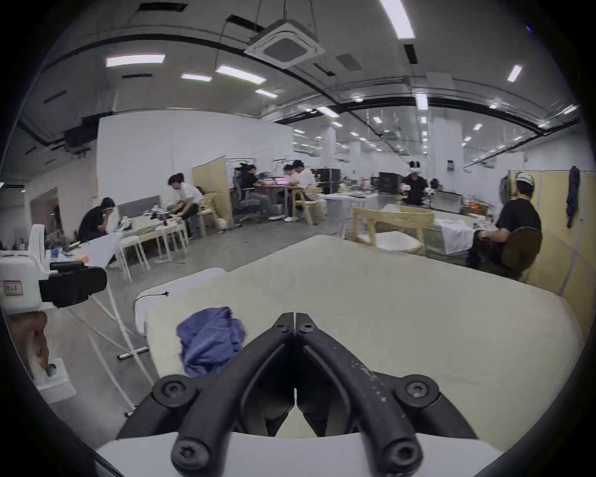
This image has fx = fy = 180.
**Question:** How far does the camera sit from point column 363, row 333? Round it.
**Answer:** 0.43m

**Question:** How far does the camera sit from point column 331, row 187? Round it.
**Answer:** 6.61m

**Question:** How far does the camera sit from point column 194, row 315? Round it.
**Answer:** 0.37m

**Question:** How far does the camera sit from point column 280, row 297? Round it.
**Answer:** 0.61m

**Question:** How far does the camera sit from point column 239, row 326? Round it.
**Answer:** 0.43m

